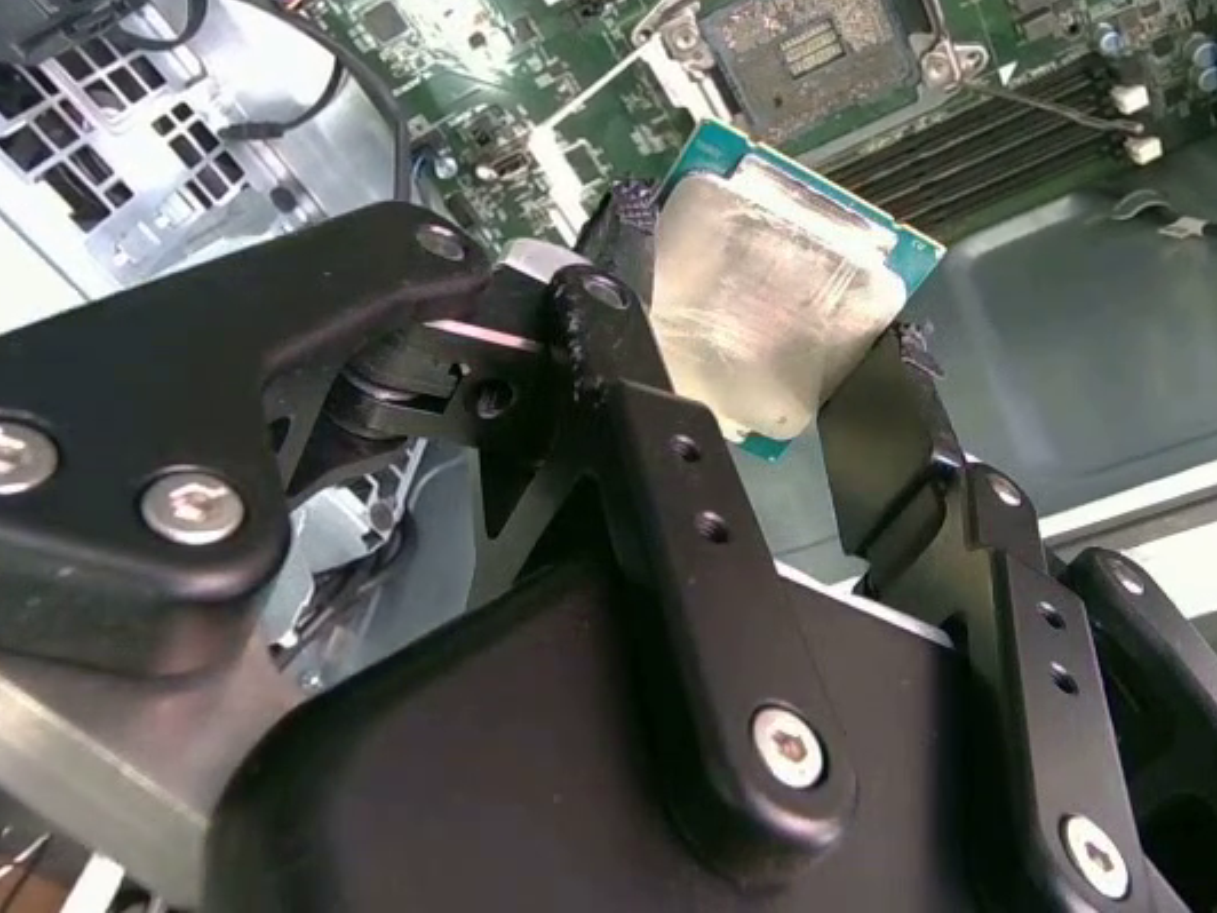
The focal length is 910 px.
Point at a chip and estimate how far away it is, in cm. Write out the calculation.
Position in the image: (808, 49)
Edge pixels: (727, 84), (896, 7)
Apparent span = √((896 − 727)² + (84 − 7)²) = 186 px
Physical span ≈ 5.9 cm
Depth = focal length × physical span / apparent span = 910 × 5.9 / 186 = 28.9 cm
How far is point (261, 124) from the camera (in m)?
0.328
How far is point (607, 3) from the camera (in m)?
0.290
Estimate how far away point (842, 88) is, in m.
0.305
